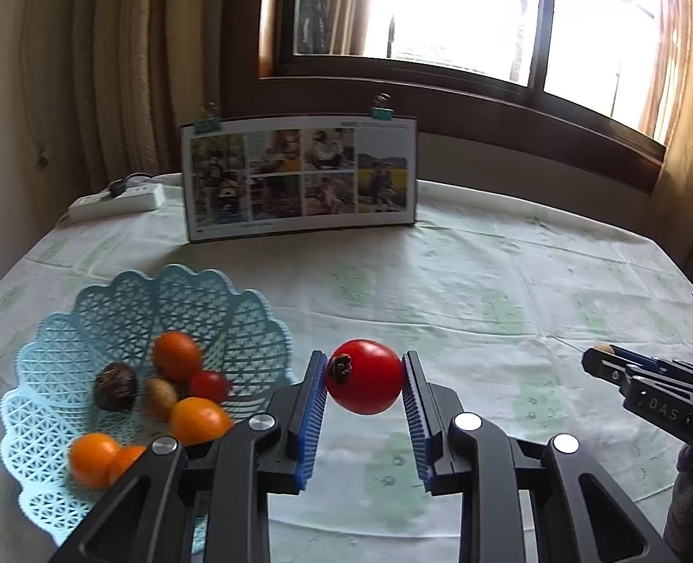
Operator: Is the small red fruit at (208, 386) in front of the red round fruit at (368, 381), as seen from the camera?
Robot: no
Operator: What distance is the spot at (450, 368) from the camera at? Answer in a sentence.
Robot: Seen from the camera, the spot at (450, 368) lies at a depth of 23.9 centimeters.
Operator: The spot at (537, 251) — depth? Answer in a sentence.
Robot: The distance between the camera and the spot at (537, 251) comes out to 38.9 centimeters.
Operator: Which sits in front relative to the camera, the white power strip at (117, 202) or the dark brown fruit at (115, 386)? Answer in a sentence.
Robot: Of the white power strip at (117, 202) and the dark brown fruit at (115, 386), the camera is closer to the dark brown fruit.
Operator: i need the depth for the photo board at (302, 177)
Answer in a sentence.
Robot: The z-distance from the camera to the photo board at (302, 177) is 36.9 centimeters.
